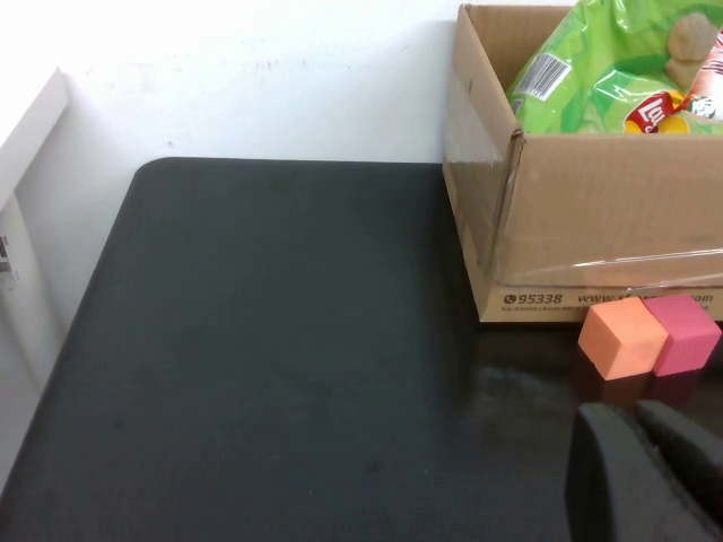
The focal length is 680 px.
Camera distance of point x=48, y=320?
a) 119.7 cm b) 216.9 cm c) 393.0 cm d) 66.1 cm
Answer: d
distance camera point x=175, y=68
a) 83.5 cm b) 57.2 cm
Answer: b
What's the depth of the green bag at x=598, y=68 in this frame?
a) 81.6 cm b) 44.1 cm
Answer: b
